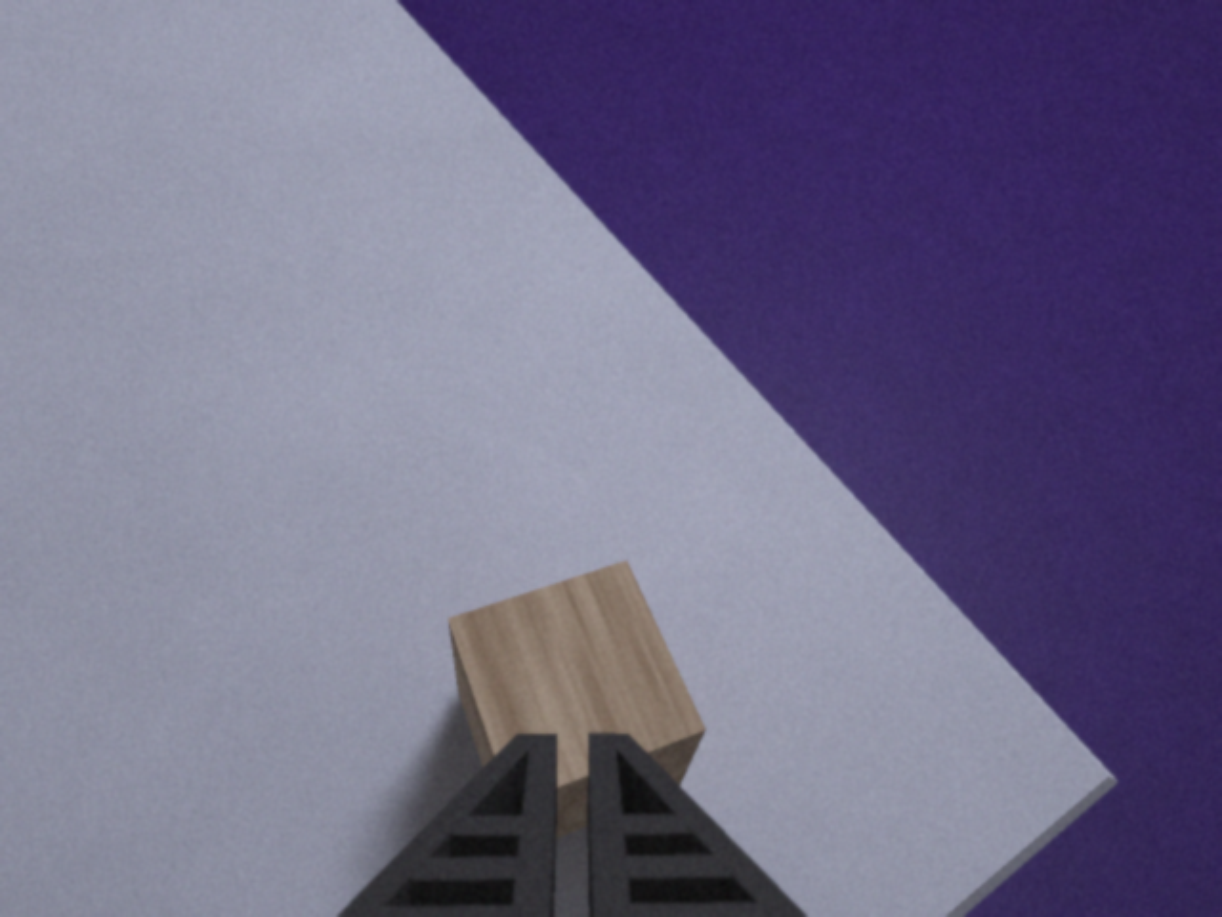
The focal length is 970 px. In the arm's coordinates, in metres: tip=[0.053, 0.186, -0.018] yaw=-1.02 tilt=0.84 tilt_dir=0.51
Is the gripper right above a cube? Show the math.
Cube: at (573, 679)
Spot straight below the gripper: (554, 897)
Gap right in the picture ≈ 0.002 m
Gap up in the picture ≈ 0.027 m
Picture right, in the arm's axes = (cos(yaw), sin(yaw)) = (cos(-1.02), sin(-1.02)) = (0.523, -0.852)
Picture up, in the arm's axes = (-sin(yaw), cos(yaw)) = (0.852, 0.523)
Move = gap right * picture right + gap up * picture up = 0.002 * (0.523, -0.852) + 0.027 * (0.852, 0.523) = (0.024, 0.012) m
New position = tip + move = (0.053, 0.186) + (0.024, 0.012) = (0.077, 0.198) m
Distance to move = sqrt(0.024^2 + 0.012^2) = 0.027 m
Lined up (within 0.02 m)? 0.027 >= 0.02, so no
